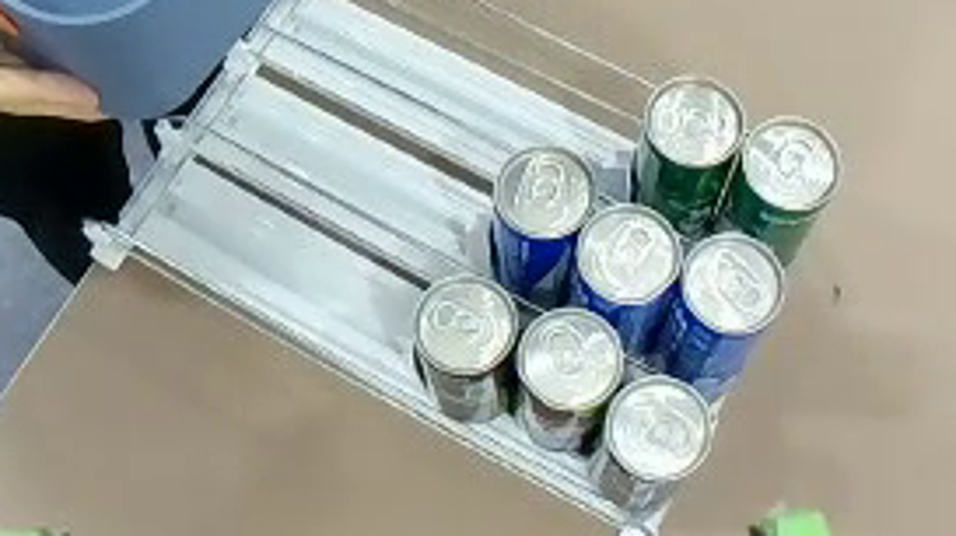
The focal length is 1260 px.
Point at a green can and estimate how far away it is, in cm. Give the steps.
Position in the image: (695, 124)
Endpoints: (641, 141), (732, 167)
Apparent size = √((732 − 641)² + (167 − 141)²) = 95 px
Physical size ≈ 4.9 cm
Distance = focal length × physical size / apparent size = 1260 × 4.9 / 95 = 65.0 cm
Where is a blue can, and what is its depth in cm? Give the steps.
Position in the image: (733, 275)
Endpoints: (681, 293), (763, 334)
Apparent size = √((763 − 681)² + (334 − 293)²) = 92 px
Physical size ≈ 4.5 cm
Distance = focal length × physical size / apparent size = 1260 × 4.5 / 92 = 61.6 cm
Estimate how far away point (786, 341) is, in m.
0.725
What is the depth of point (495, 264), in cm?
68.7
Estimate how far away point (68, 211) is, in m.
1.161
